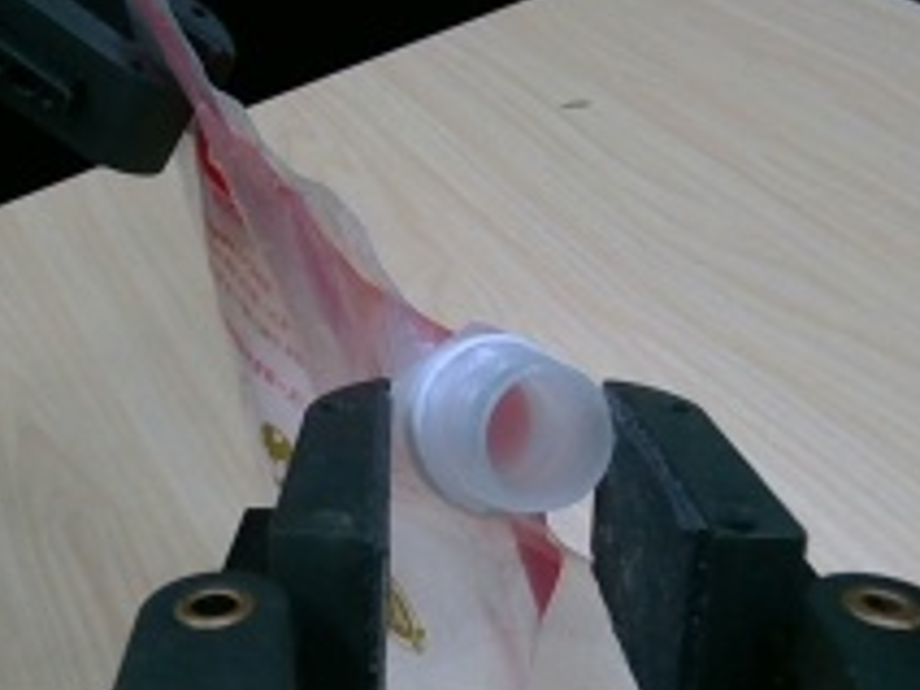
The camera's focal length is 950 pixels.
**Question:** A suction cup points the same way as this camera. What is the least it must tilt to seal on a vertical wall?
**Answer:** About 46°

